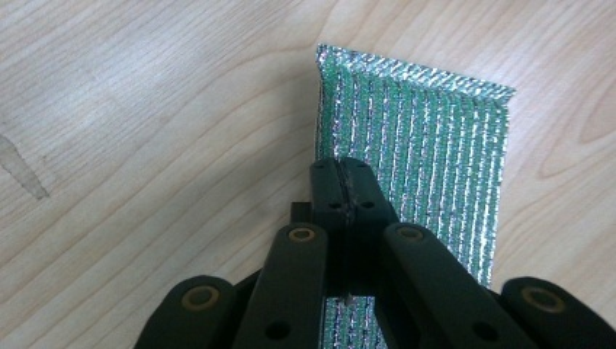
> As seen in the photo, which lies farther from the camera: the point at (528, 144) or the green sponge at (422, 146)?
the point at (528, 144)
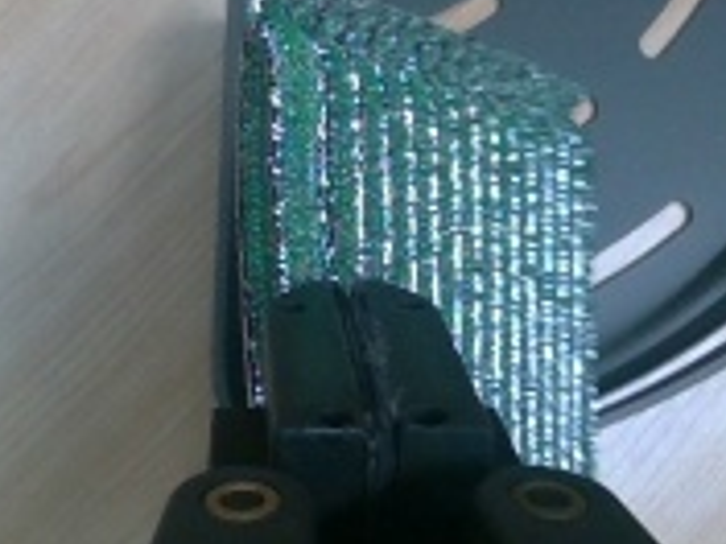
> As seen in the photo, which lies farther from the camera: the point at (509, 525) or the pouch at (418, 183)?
the pouch at (418, 183)
